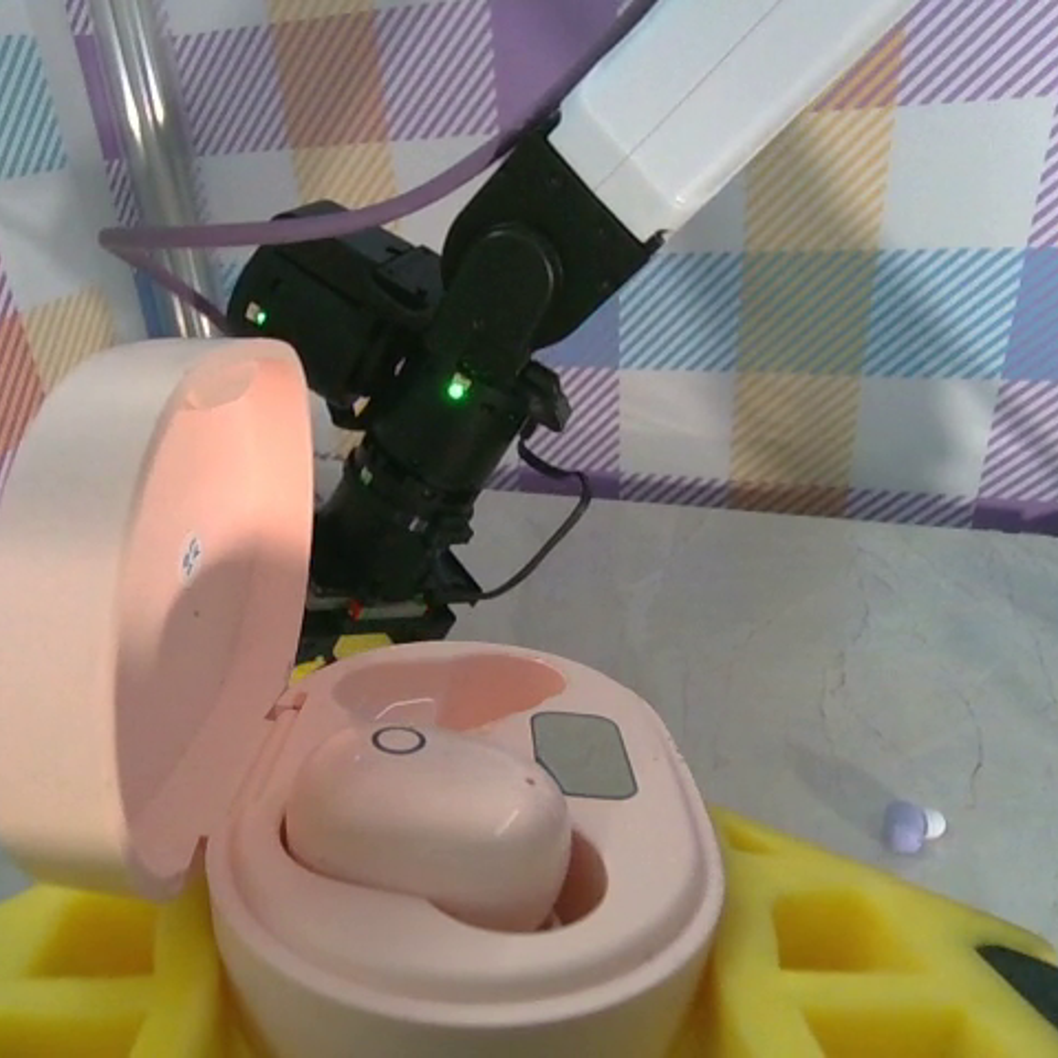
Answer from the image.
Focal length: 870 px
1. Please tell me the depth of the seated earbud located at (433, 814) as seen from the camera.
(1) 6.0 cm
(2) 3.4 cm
1
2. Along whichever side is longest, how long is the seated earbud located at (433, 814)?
2.1 cm
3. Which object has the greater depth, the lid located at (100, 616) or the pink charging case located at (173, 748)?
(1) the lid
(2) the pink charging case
2
